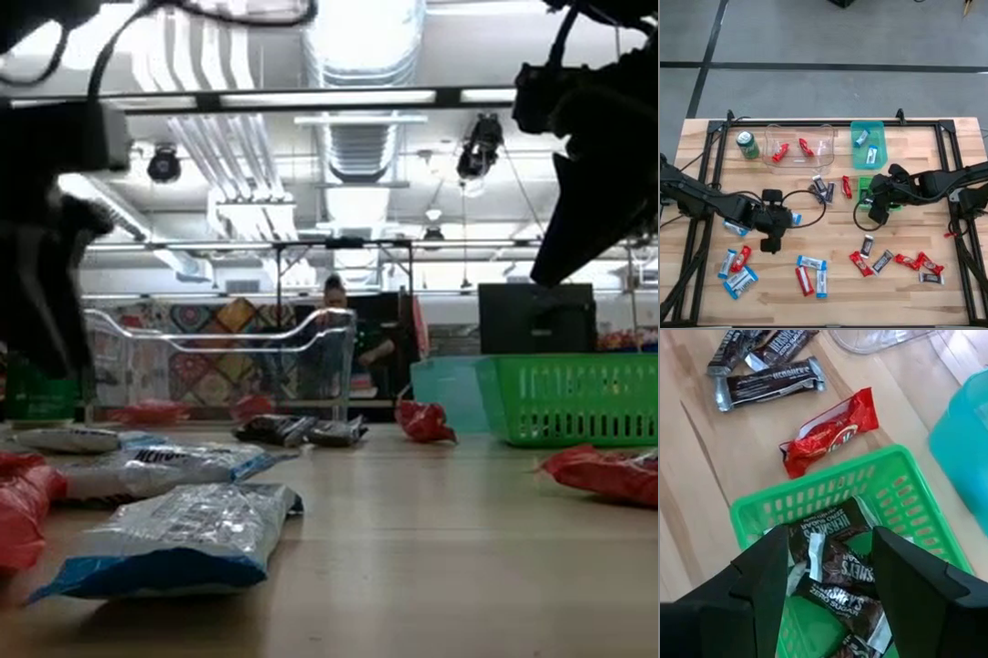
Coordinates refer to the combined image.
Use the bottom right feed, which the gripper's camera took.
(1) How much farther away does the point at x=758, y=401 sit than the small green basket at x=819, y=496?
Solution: Approximately 4 cm.
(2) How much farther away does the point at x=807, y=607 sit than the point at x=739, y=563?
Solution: Approximately 13 cm.
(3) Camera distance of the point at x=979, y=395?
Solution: Approximately 24 cm.
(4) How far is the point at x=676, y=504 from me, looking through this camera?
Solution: Approximately 21 cm.
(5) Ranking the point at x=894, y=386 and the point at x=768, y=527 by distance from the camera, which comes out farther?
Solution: The point at x=894, y=386.
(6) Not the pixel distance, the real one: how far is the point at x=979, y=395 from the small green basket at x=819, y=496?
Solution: Approximately 16 cm.
